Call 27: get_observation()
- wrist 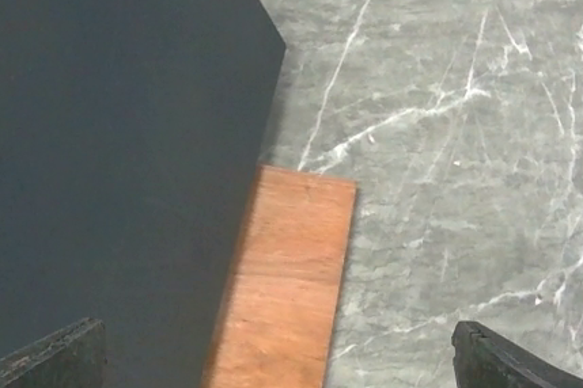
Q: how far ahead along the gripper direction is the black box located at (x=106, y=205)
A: Approximately 148 mm
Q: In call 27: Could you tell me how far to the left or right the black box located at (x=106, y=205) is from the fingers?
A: 101 mm to the left
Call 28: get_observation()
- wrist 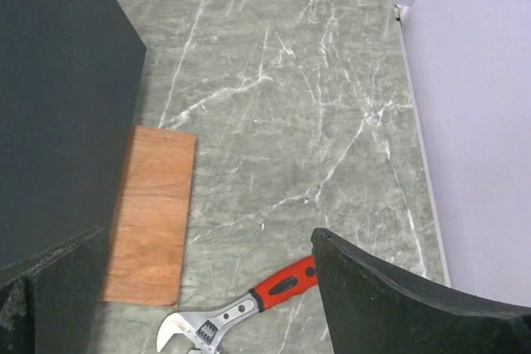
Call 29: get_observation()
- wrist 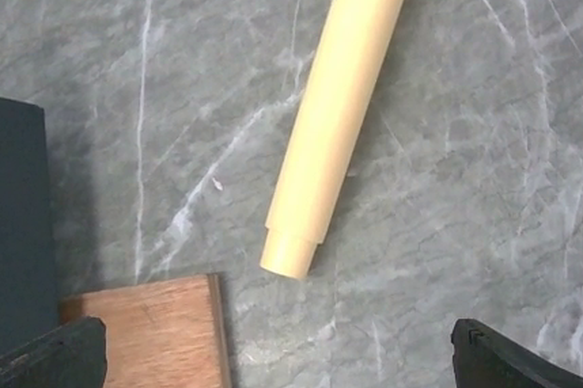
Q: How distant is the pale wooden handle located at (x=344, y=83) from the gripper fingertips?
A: Approximately 178 mm
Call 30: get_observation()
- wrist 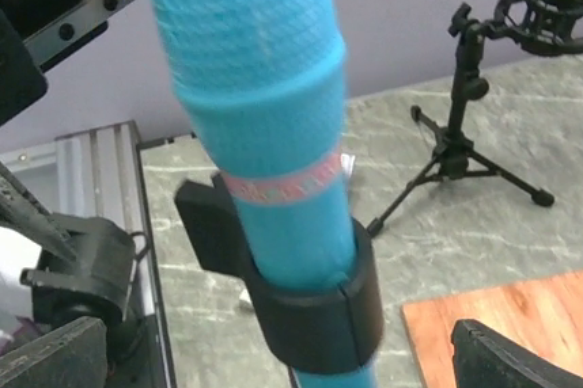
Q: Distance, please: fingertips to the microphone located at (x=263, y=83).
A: Approximately 60 mm
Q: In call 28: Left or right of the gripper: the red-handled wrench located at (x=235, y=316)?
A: Right
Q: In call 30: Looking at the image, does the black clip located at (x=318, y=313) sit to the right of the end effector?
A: Yes
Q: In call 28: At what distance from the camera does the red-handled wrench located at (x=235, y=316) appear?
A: Approximately 407 mm
